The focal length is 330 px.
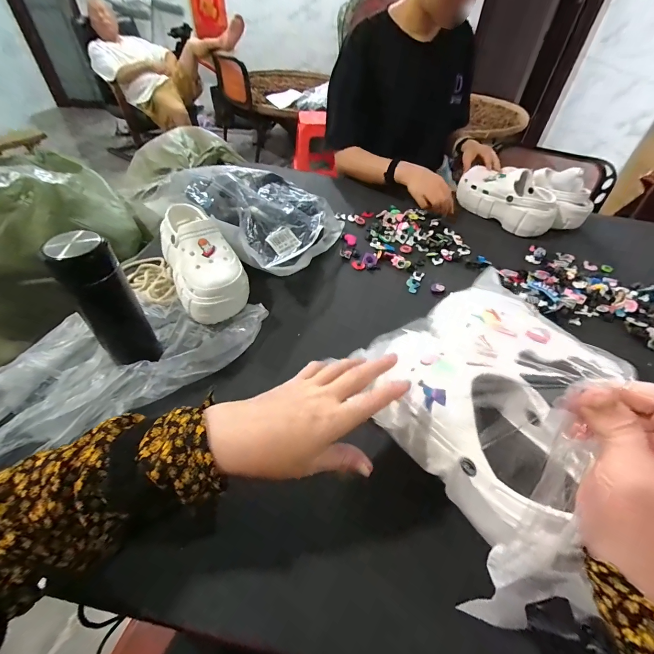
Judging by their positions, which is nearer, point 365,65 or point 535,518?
point 535,518

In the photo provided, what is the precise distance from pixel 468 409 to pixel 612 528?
0.371 feet

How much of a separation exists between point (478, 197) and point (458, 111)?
15.40 inches

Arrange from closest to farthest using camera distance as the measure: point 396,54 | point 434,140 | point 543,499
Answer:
point 543,499 < point 396,54 < point 434,140

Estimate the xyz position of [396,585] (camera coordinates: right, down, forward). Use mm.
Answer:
(72, 269, 338)

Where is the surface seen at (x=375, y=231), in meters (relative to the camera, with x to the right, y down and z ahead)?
(0.110, -0.217, 0.742)

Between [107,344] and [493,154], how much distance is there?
97.3 centimetres

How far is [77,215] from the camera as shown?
0.917 meters

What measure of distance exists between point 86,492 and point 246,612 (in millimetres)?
201

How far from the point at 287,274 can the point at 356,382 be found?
0.380 m

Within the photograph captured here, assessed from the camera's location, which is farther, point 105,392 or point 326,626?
point 105,392

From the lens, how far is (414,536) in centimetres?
35.2

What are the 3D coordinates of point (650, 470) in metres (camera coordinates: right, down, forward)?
(0.175, 0.078, 0.176)

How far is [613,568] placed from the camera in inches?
7.15

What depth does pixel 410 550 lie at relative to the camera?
0.348m

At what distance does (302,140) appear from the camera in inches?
87.74

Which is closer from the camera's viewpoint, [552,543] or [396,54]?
[552,543]

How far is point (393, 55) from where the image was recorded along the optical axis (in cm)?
86.3

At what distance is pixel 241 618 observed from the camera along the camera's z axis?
31.1 cm

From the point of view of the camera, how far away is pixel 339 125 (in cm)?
98.0

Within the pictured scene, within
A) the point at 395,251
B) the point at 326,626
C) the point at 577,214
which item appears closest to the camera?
the point at 326,626

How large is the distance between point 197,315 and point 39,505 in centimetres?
31.0

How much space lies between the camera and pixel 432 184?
2.488 feet
